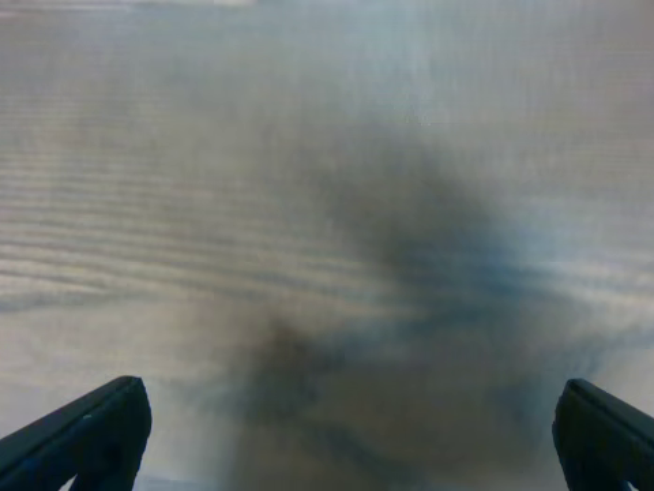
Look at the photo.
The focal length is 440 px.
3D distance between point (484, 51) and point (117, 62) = 20.3 cm
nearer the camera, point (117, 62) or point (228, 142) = point (228, 142)
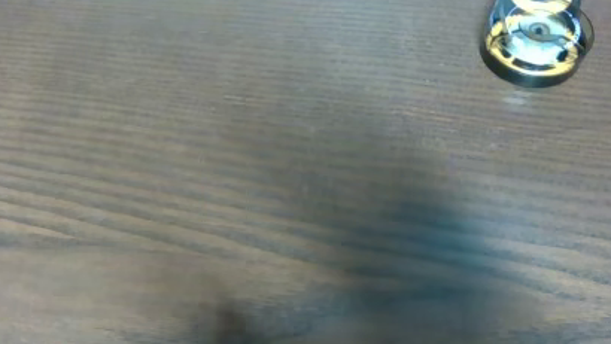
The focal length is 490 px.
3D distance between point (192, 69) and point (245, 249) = 10.3 cm
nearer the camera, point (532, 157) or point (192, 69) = point (532, 157)
